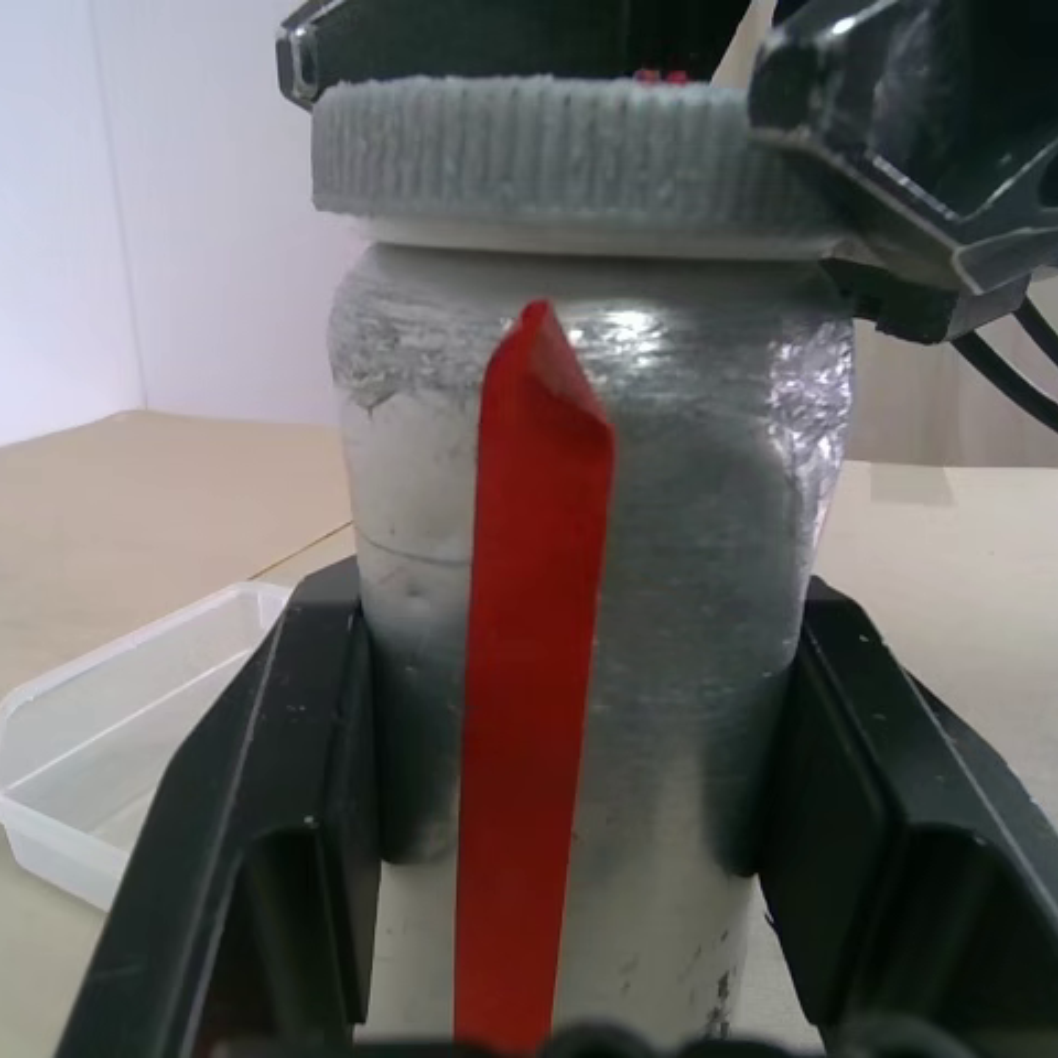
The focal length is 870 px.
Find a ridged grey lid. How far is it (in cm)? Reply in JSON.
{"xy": [545, 155], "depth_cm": 5.7}
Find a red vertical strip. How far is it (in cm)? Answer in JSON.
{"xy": [545, 435], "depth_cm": 5.9}
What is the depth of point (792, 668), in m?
0.073
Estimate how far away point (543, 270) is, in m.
0.061
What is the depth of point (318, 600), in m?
0.079
